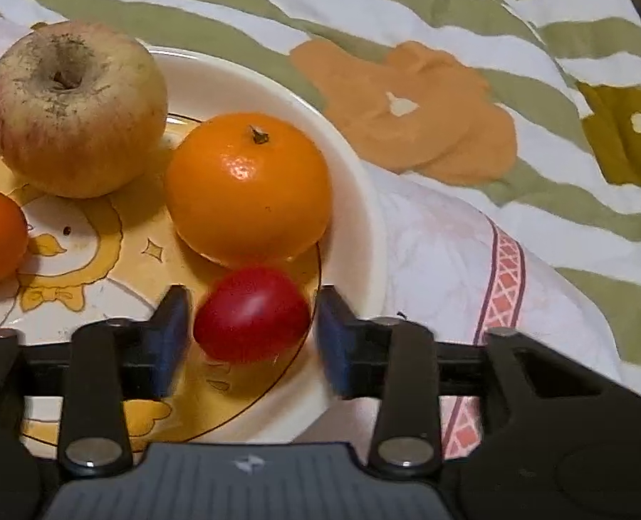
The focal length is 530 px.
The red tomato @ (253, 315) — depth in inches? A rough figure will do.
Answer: Maybe 6 in.
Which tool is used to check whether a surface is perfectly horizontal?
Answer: A spirit level
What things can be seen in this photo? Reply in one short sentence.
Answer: An apple, orange citrus fruits and a small red tomato-like item sit on a decorated plate on patterned cloth, with a black gripper in front.
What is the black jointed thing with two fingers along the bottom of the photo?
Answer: A robot gripper
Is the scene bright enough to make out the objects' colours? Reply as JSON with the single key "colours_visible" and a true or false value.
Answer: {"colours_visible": true}
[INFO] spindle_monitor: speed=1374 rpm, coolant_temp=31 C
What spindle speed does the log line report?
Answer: 1374 rpm
